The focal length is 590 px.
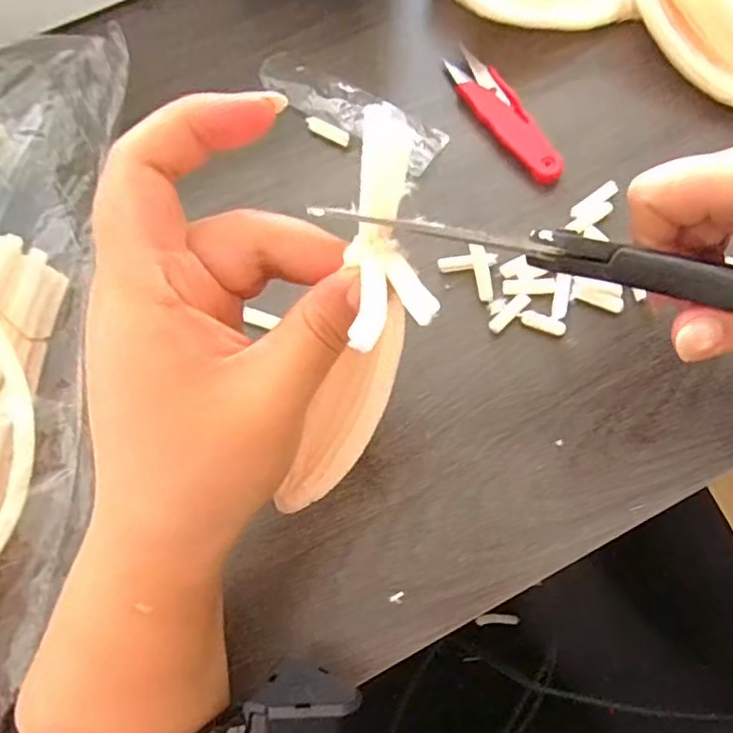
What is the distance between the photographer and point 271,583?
0.28 meters

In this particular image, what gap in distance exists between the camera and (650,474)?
27.3 centimetres

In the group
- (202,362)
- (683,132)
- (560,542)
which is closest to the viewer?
(202,362)

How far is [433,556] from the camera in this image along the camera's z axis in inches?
10.72

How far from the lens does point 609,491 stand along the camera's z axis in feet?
0.90

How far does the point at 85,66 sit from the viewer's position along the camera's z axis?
35.7 centimetres

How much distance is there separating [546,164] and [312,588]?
10.16 inches

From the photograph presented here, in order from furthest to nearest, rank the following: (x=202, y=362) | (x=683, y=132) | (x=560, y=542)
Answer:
(x=683, y=132) → (x=560, y=542) → (x=202, y=362)

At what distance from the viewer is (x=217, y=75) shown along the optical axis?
387 millimetres

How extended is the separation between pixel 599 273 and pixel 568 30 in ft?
0.83

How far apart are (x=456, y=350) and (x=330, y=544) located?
117 millimetres

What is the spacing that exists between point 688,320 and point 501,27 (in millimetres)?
267

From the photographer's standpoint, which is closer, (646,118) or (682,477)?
(682,477)

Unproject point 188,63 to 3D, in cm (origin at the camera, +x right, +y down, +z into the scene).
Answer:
(-10.2, -17.8, 39.0)

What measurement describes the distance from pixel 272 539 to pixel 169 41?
12.11 inches

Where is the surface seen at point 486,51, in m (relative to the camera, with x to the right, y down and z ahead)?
(0.076, -0.189, 0.372)

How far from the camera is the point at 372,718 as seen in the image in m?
0.35

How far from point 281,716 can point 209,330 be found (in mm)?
135

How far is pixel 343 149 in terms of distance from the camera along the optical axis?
1.190 ft

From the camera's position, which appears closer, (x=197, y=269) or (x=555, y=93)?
(x=197, y=269)

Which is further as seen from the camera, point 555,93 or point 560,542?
point 555,93

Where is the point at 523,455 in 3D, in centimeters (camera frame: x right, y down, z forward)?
(8.0, 4.5, 28.5)

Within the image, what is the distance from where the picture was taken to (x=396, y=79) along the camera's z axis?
37.2cm
